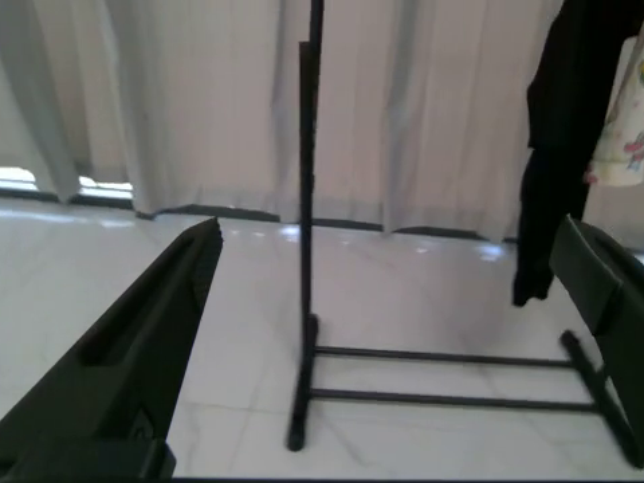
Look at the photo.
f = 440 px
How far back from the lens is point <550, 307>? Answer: 1.32 m.
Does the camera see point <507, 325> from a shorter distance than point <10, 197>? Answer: Yes.
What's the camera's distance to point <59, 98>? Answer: 1.63 m.
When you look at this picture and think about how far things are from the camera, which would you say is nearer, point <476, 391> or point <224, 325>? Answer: Point <476, 391>.
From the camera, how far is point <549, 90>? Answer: 0.61 m.
